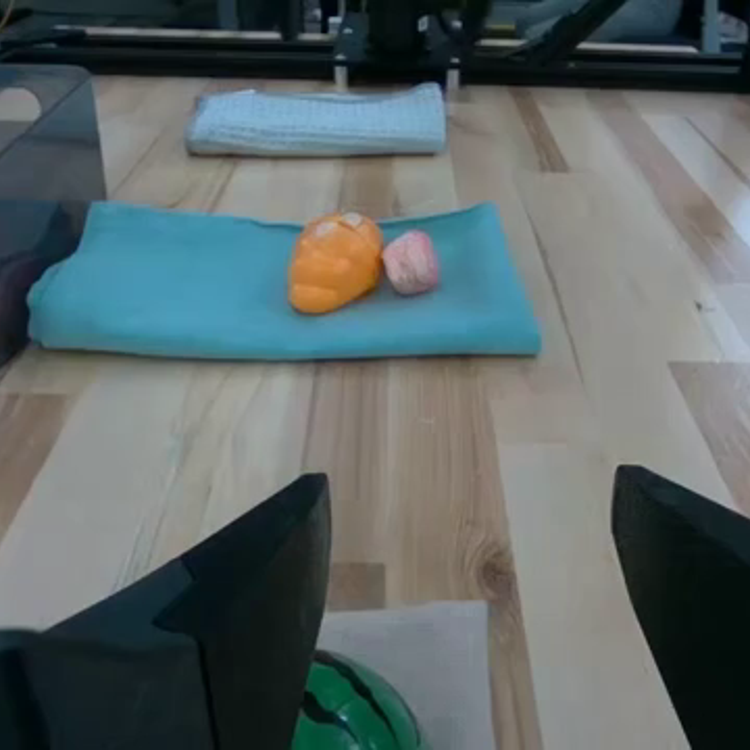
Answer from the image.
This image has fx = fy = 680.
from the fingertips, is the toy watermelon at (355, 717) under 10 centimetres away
yes

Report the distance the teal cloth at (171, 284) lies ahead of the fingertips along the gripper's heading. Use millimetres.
About 234 millimetres.

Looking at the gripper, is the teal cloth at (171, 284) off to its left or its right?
Pretty sure it's left.

